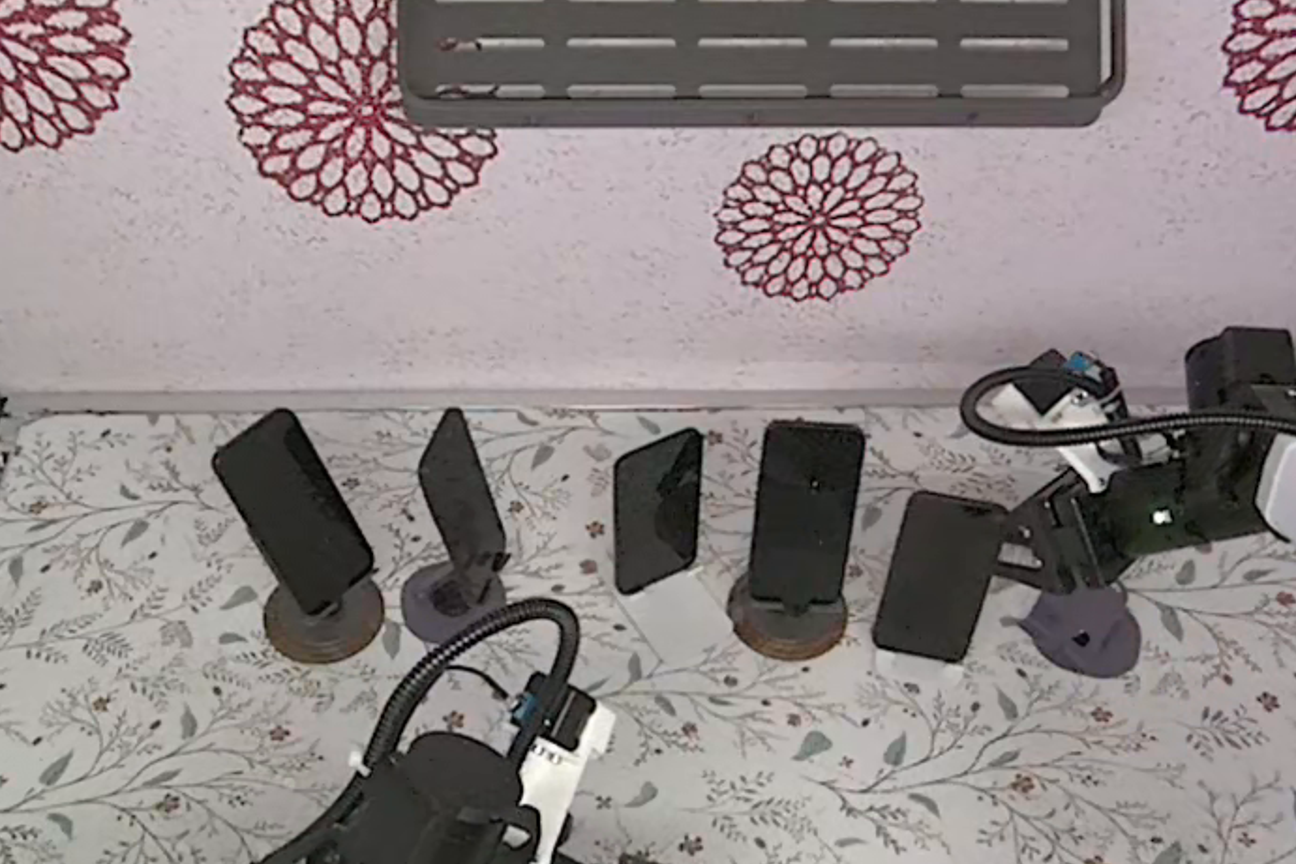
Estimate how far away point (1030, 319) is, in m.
1.239
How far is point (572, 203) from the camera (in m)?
1.133
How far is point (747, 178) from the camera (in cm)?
112.2
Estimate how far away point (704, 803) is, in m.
0.991
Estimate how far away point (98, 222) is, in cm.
113.0
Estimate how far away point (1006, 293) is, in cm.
121.3
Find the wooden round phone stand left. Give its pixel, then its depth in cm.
(304, 636), 106.2 cm
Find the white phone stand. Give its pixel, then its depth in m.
(685, 626), 1.085 m
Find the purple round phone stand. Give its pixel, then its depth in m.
(436, 598), 1.089 m
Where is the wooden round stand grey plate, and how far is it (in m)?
(786, 632), 1.081 m
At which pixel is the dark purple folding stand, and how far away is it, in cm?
(1096, 634), 103.1 cm
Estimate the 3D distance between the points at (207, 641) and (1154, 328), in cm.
85.8
